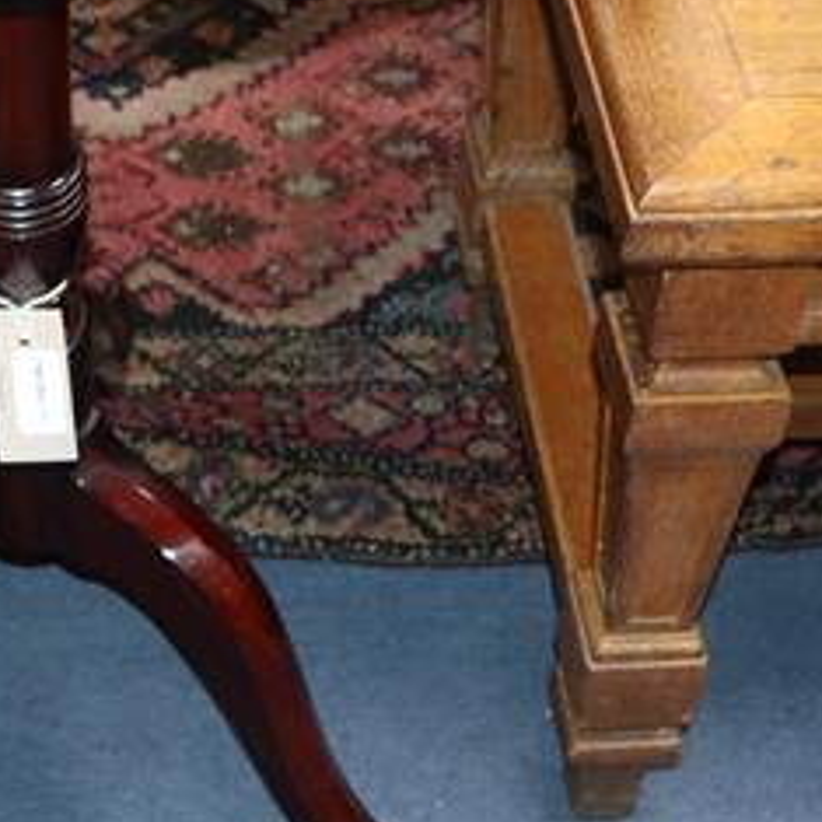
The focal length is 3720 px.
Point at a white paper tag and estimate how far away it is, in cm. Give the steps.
Location: (29, 386)
Edges: (19, 313), (40, 463)
Apparent size = sqrt((40 - 19)**2 + (463 - 313)**2) = 151 px
Physical size ~ 6.8 cm
Distance from the camera = focal length * physical size / apparent size = 3720 * 6.8 / 151 = 167.5 cm
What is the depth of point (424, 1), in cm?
237.8
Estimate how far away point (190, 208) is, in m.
2.221
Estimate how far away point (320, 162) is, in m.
2.253
